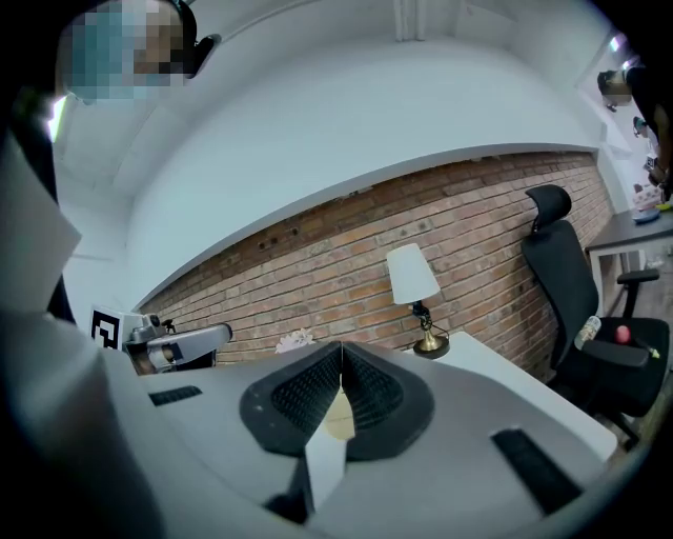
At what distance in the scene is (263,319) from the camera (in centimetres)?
73.1

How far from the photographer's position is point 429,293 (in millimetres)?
441

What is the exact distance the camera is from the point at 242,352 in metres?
0.75

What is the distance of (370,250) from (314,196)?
0.31m

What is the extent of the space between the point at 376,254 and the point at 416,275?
215 mm

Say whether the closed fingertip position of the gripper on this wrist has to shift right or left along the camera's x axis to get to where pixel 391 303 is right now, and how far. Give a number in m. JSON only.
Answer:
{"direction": "right", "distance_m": 0.217}

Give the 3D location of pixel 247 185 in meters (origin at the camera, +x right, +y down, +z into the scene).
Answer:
(-0.435, -0.378, 0.645)

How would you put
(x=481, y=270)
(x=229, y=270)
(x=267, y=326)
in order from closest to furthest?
(x=481, y=270)
(x=267, y=326)
(x=229, y=270)

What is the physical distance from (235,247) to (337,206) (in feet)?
2.03

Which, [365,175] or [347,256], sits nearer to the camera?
[365,175]

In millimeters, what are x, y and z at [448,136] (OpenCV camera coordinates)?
(454, -540, 475)

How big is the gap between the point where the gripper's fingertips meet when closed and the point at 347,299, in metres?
0.56

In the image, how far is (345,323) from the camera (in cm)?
64.7

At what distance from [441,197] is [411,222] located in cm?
19.1

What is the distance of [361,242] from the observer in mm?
663

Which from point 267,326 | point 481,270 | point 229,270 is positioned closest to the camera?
point 481,270

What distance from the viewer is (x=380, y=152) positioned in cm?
53.0

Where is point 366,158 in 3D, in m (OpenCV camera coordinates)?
(0.103, -0.412, 0.540)

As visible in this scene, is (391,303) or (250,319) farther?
(250,319)

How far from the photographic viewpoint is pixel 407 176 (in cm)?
64.0

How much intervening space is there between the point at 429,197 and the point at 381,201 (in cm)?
21.8

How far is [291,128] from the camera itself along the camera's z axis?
63.1 centimetres

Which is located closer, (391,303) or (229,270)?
(391,303)

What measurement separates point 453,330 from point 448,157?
72.5 centimetres

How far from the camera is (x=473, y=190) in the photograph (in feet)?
1.87

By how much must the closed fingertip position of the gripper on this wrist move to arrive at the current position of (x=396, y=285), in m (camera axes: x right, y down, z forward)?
(0.196, 0.014, 0.399)

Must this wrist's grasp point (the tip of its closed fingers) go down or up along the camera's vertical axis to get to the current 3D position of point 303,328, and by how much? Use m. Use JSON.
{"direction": "down", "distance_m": 0.220}
